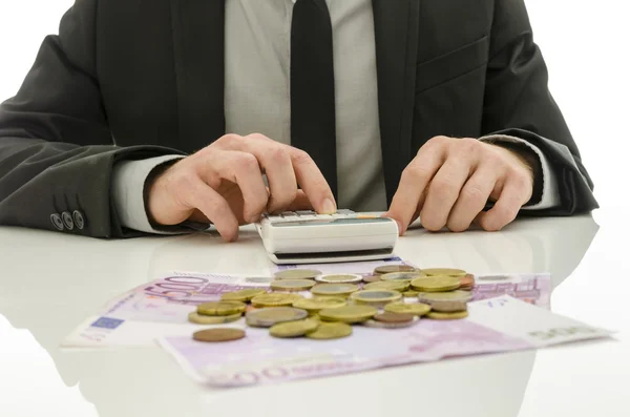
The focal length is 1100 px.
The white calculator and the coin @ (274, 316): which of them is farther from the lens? white calculator
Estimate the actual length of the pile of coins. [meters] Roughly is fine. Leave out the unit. 0.13
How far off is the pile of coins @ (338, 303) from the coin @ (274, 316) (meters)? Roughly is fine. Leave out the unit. 0.04
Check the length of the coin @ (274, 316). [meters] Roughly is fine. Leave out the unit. 0.03
